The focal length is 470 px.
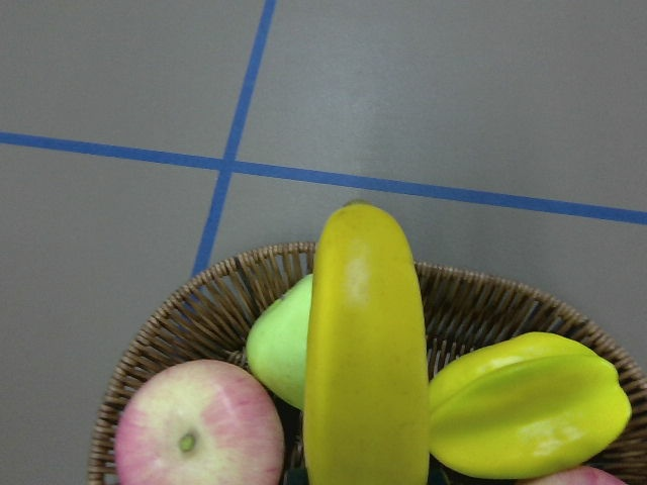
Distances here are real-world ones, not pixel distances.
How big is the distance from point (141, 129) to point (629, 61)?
42.5 centimetres

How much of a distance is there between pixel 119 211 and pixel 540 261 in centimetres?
33.1

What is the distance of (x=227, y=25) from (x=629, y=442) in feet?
1.478

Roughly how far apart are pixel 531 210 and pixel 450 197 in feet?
0.199

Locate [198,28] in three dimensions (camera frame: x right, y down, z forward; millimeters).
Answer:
(-121, -205, 451)

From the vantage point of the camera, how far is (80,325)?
1.159 ft

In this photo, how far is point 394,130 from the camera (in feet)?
1.278

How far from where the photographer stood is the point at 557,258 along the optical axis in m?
0.339

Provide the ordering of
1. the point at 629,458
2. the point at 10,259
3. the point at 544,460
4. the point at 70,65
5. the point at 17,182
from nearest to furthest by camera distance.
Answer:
the point at 544,460, the point at 629,458, the point at 10,259, the point at 17,182, the point at 70,65

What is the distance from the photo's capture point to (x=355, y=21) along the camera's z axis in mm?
435

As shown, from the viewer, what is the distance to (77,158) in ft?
1.337

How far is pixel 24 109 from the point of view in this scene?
435 mm

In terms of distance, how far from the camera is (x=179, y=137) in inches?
15.98

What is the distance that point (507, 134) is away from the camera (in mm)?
378

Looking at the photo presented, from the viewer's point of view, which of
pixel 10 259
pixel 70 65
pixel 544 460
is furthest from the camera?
pixel 70 65

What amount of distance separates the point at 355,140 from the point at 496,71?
139 millimetres

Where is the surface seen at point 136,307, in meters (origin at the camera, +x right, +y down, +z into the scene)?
(-0.142, 0.051, 0.355)

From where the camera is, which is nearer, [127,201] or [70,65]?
[127,201]

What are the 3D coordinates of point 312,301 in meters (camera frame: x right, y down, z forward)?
(-0.004, 0.020, 0.152)

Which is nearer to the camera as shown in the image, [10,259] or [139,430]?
[139,430]

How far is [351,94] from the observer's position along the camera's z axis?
40.6cm

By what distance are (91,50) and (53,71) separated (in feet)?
0.137

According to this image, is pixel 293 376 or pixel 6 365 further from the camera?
pixel 6 365
